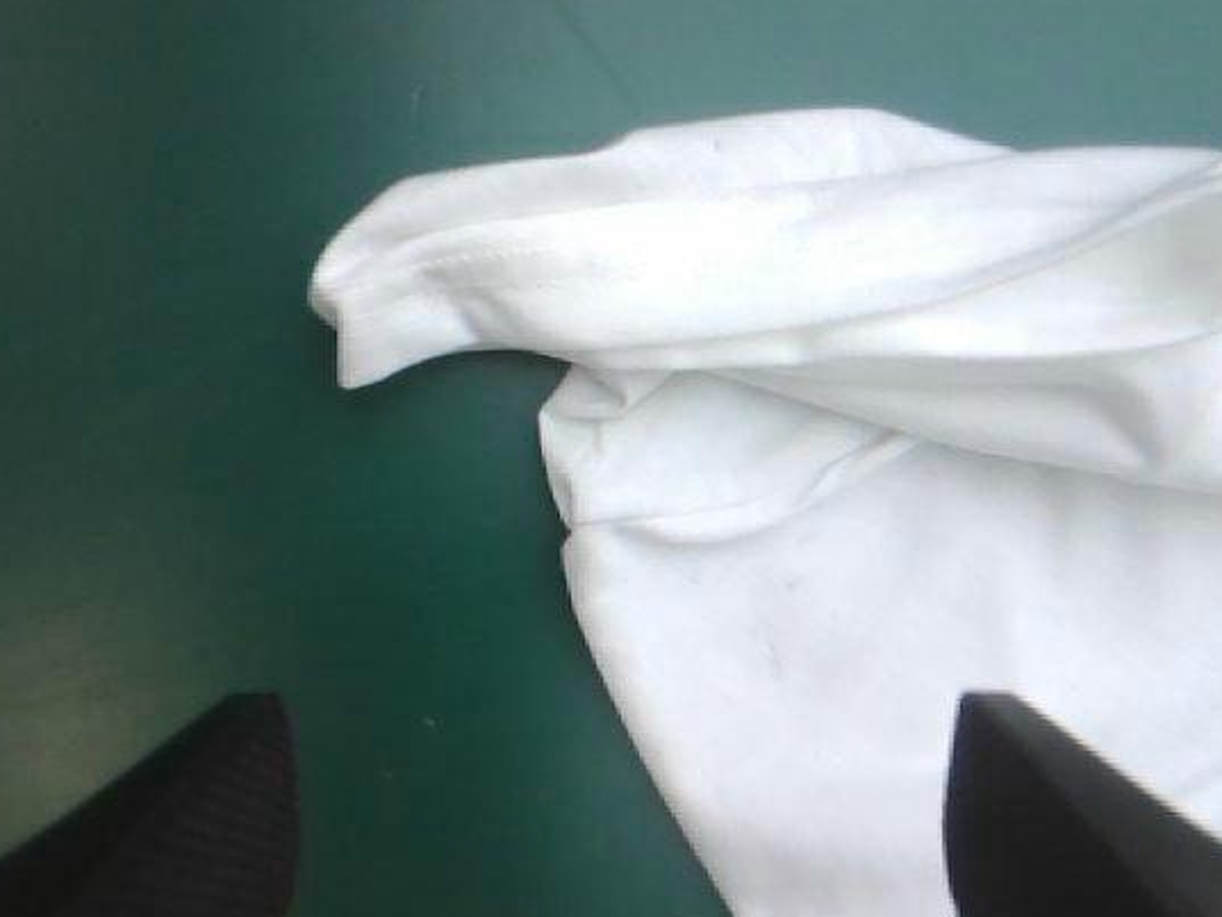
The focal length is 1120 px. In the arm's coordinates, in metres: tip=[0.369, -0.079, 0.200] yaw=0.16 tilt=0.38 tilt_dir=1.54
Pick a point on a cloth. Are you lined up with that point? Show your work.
Cloth: pixel (929, 417)
Spot straight below the gripper: (586, 630)
Offset right in the picture ≈ 0.074 m
Offset up in the picture ≈ 0.043 m
Picture right, in the arm's axes = (cos(yaw), sin(yaw)) = (cos(0.16), sin(0.16)) = (0.987, 0.159)
Picture up, in the arm's axes = (-sin(yaw), cos(yaw)) = (-0.159, 0.987)
Move = offset right × picture right + offset up × picture up = 0.074 × (0.987, 0.159) + 0.043 × (-0.159, 0.987) = (0.066, 0.054) m
Goal = tip + move = (0.369, -0.079) + (0.066, 0.054) = (0.435, -0.025) m
Distance to move = √(0.066² + 0.054²) = 0.085 m
Lined up (within 0.02 m)? 0.085 ≥ 0.02, so no
